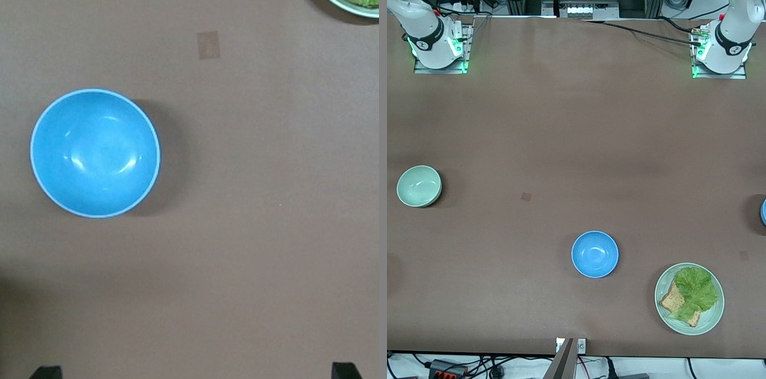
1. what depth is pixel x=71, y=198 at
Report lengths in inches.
Approximately 20.1 inches.
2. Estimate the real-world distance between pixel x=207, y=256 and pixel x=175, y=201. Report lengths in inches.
Approximately 3.1 inches.
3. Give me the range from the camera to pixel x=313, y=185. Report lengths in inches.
Approximately 20.9 inches.
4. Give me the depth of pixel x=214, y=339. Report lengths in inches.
Approximately 22.1 inches.
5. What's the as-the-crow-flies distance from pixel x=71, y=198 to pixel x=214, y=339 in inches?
Approximately 9.6 inches.
